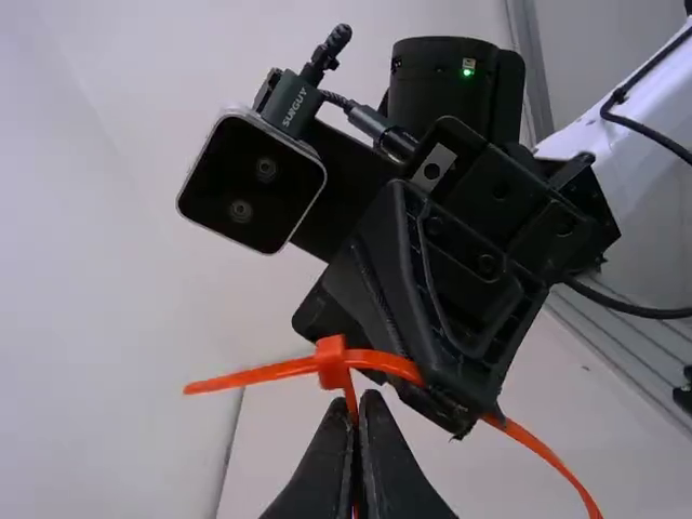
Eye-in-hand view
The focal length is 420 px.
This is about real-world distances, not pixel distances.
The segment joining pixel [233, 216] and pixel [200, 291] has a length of 82.7 cm.
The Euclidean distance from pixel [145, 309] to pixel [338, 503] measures 76.7 cm.
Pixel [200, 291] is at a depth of 92.0 cm.
